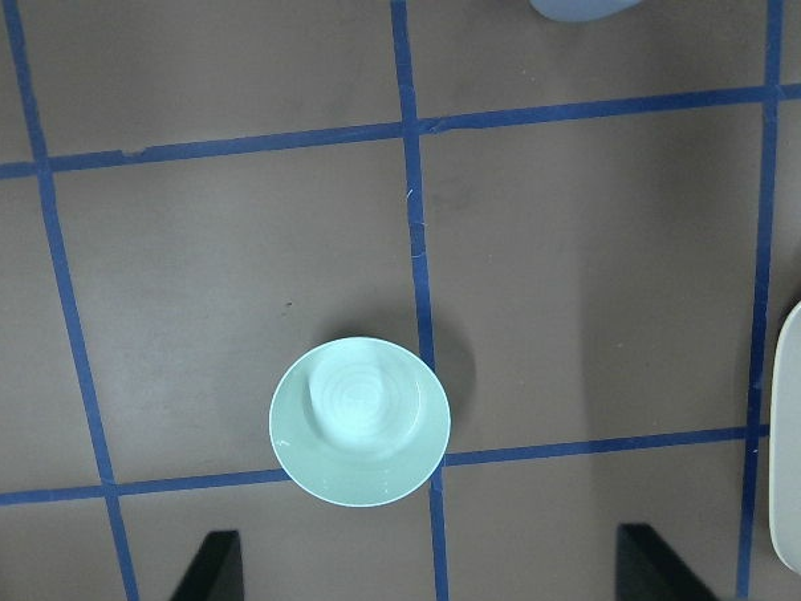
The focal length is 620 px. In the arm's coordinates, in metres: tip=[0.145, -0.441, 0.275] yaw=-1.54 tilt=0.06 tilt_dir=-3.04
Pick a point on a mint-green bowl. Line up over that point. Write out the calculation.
Mint-green bowl: pixel (358, 419)
Where the gripper would land: (396, 342)
Gap right in the image ~ -0.028 m
Gap up in the image ~ -0.065 m
Image right, in the arm's axes = (cos(yaw), sin(yaw)) = (cos(-1.54), sin(-1.54)) = (0.031, -1.000)
Image up, in the arm's axes = (-sin(yaw), cos(yaw)) = (1.000, 0.031)
Move = gap right * image right + gap up * image up = -0.028 * (0.031, -1.000) + (-0.065) * (1.000, 0.031) = (-0.066, 0.026) m
New position = tip + move = (0.145, -0.441) + (-0.066, 0.026) = (0.079, -0.415) m
Length of the move = sqrt((-0.066)**2 + 0.026**2) = 0.071 m
Lined up before the move (within 0.02 m)? 0.071 >= 0.02, so no
